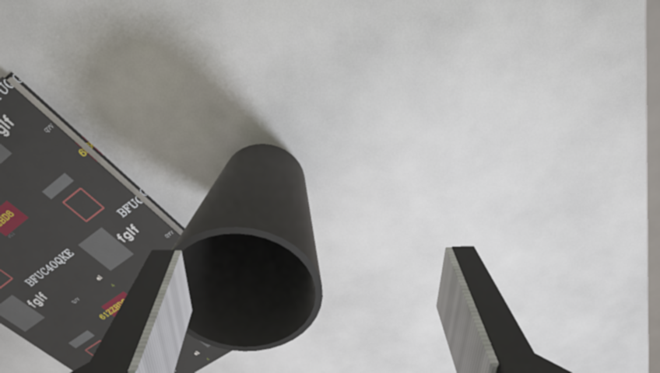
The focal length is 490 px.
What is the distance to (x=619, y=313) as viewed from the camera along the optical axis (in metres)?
0.349

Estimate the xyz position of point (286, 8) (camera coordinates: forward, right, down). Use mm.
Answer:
(243, -22, -88)

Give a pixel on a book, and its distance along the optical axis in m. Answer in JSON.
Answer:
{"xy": [71, 235], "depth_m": 0.297}

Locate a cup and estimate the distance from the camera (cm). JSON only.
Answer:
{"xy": [251, 270], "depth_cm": 26.0}

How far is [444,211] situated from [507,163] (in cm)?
4.7

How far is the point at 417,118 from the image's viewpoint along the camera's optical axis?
0.895 ft

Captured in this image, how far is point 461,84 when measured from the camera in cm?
26.3

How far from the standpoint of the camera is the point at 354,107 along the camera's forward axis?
0.882ft

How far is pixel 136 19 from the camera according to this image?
24.4 cm

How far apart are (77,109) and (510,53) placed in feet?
0.765

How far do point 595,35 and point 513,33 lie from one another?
0.042 meters

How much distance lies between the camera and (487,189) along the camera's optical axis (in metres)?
0.296

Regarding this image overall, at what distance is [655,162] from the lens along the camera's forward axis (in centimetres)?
118.4

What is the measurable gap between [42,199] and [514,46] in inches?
10.83

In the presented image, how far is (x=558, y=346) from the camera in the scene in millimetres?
365

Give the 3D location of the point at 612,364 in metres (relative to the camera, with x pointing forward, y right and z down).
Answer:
(0.376, 0.216, 0.136)

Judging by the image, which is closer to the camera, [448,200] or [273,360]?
[448,200]

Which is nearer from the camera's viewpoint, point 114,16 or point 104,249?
point 114,16
